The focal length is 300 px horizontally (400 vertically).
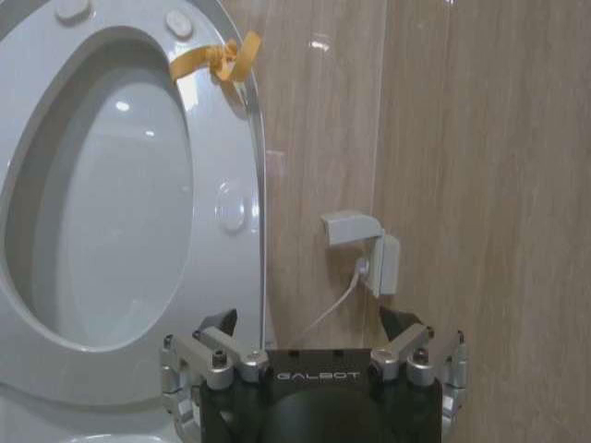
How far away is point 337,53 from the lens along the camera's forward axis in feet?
2.11

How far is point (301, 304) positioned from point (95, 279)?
1.204 feet

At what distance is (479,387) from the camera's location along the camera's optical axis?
37.6 cm

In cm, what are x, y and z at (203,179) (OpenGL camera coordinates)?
(-10.3, 4.0, -32.5)

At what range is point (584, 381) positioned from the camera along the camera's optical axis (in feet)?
0.86

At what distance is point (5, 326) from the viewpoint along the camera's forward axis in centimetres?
30.1

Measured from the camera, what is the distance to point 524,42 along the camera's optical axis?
33.2 centimetres

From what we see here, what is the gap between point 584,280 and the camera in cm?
26.4

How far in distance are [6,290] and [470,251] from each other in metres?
0.55

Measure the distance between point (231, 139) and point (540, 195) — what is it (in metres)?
0.34

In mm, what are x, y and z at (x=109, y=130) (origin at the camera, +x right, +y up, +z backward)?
(-247, 96, -386)

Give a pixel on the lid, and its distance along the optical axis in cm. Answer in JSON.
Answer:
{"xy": [120, 184], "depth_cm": 38.5}

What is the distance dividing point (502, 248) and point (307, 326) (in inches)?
14.72

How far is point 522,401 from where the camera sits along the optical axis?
31.8 centimetres

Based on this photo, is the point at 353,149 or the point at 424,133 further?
the point at 353,149

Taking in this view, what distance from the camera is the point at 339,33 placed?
646mm

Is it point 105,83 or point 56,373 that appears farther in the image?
point 105,83

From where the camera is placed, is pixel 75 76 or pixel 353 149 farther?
pixel 353 149
